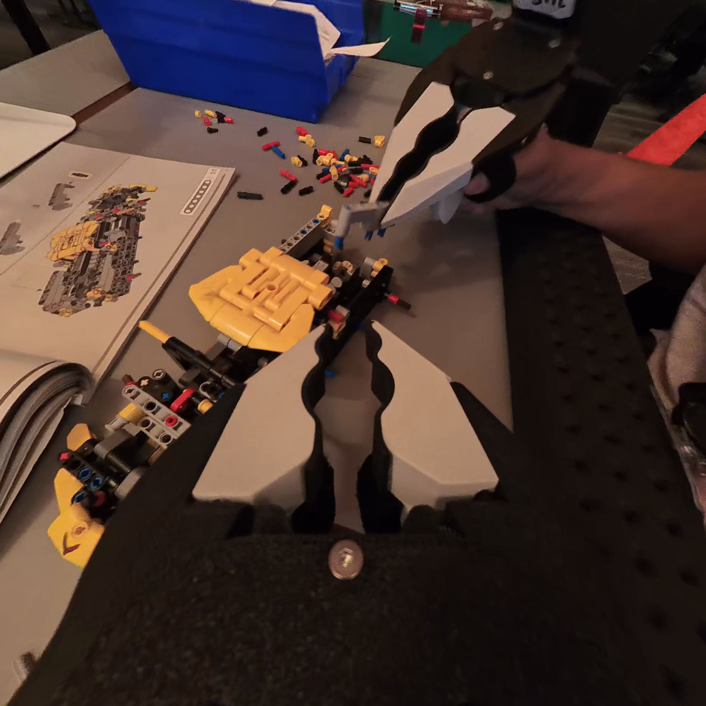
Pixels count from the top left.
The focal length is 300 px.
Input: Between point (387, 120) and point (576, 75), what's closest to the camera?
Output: point (387, 120)
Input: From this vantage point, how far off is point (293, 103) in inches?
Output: 15.1 in
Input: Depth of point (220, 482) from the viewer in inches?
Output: 2.6 in
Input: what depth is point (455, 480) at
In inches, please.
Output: 2.6 in
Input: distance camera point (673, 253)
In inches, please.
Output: 11.2 in
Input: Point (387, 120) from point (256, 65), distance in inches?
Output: 7.1 in
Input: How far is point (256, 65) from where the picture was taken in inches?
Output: 14.0 in
